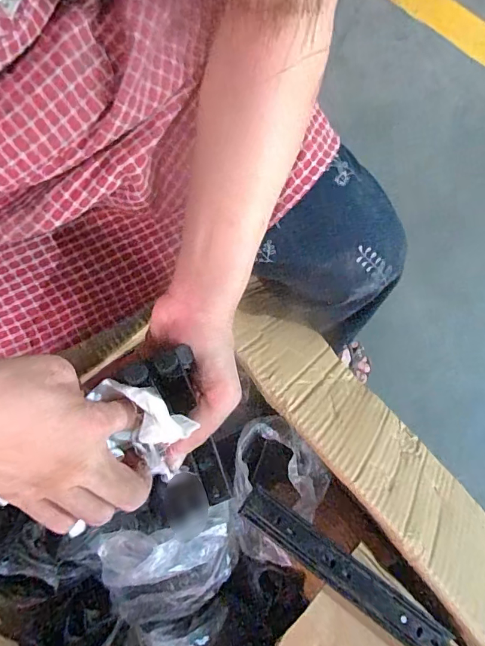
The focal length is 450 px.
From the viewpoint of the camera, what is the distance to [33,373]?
0.841ft

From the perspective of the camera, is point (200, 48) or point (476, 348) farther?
point (476, 348)

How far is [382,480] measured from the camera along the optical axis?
46.2 centimetres

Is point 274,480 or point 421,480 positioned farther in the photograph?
point 421,480

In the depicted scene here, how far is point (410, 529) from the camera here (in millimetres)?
437

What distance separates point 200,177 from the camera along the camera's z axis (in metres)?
0.330

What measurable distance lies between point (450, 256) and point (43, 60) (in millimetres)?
960

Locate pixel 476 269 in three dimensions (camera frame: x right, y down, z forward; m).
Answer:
(0.541, -0.124, 1.024)

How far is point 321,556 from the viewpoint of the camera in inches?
16.78

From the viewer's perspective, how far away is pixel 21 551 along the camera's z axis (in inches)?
18.73

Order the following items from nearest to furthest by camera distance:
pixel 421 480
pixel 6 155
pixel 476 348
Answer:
pixel 6 155 → pixel 421 480 → pixel 476 348

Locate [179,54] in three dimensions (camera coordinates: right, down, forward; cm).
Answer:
(-4.5, -19.2, 32.1)

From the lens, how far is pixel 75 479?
26.8 centimetres

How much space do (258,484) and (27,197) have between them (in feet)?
1.100

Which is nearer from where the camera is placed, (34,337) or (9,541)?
(34,337)

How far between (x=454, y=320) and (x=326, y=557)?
28.32 inches

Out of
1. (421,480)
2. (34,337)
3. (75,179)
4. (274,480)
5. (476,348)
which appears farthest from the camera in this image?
(476,348)

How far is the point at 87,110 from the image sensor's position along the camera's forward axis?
0.987 ft

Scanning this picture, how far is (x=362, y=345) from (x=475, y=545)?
1.503 feet

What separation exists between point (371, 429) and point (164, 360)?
287 mm

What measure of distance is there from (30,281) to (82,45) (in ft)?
0.627

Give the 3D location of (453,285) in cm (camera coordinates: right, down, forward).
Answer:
(48.0, -8.4, 101.3)

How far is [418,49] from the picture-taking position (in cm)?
105.1
